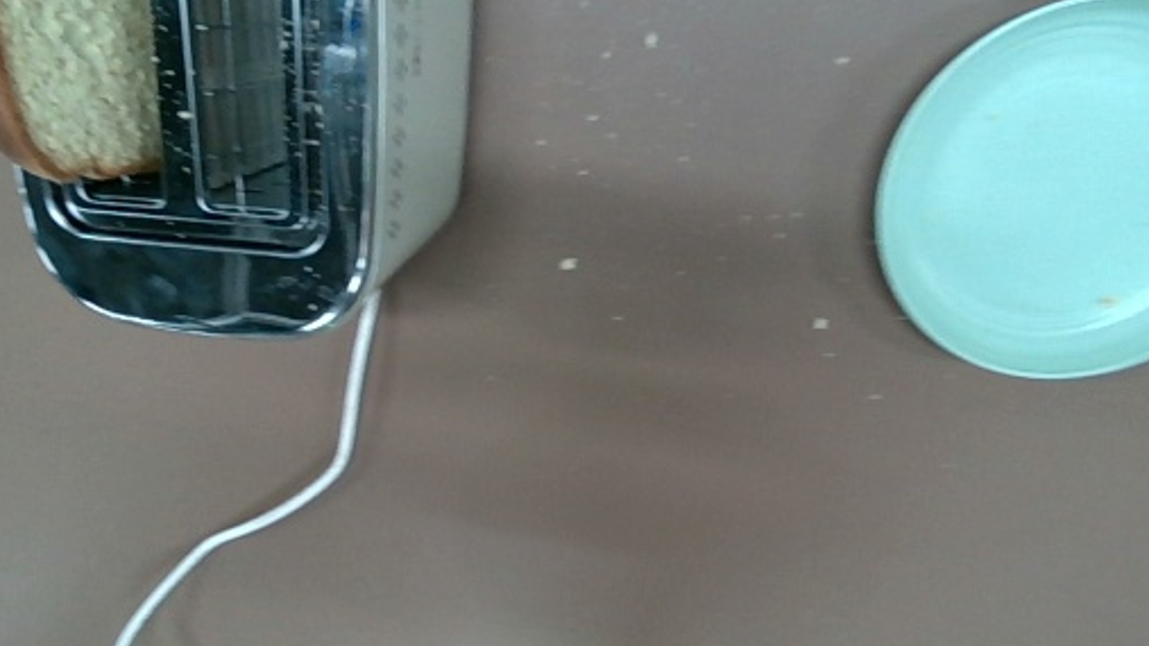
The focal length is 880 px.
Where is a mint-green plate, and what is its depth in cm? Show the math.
Pixel: (1061, 209)
Edges: (1060, 3), (1060, 377)
Size in the image = 377 - 3 = 374 px
Actual size ≈ 19.8 cm
Distance = focal length · actual size / size in the image = 880 · 19.8 / 374 = 46.6 cm
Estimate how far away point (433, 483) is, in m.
0.595
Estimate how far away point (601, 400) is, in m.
0.554
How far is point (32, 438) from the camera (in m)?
0.632
